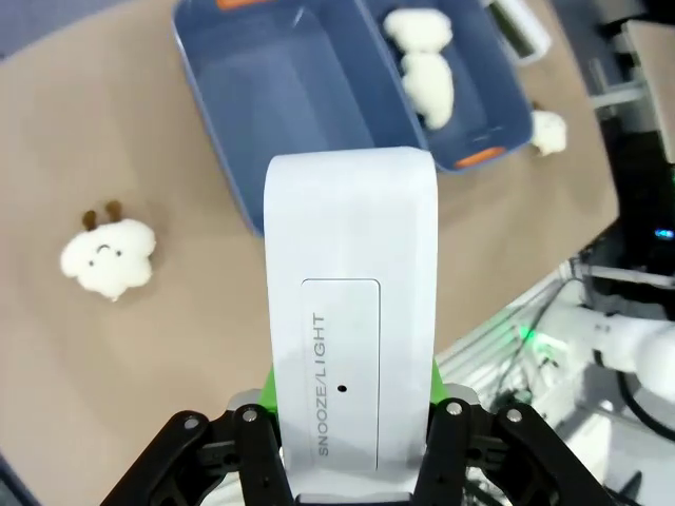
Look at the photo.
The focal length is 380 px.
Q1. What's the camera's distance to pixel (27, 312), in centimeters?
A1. 32.8 cm

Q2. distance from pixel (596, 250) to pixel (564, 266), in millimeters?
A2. 1275 mm

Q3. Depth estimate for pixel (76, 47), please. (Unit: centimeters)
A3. 32.9 cm

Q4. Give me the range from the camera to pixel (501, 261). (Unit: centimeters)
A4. 55.9 cm

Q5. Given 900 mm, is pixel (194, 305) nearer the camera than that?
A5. yep

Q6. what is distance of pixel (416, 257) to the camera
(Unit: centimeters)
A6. 9.3 cm

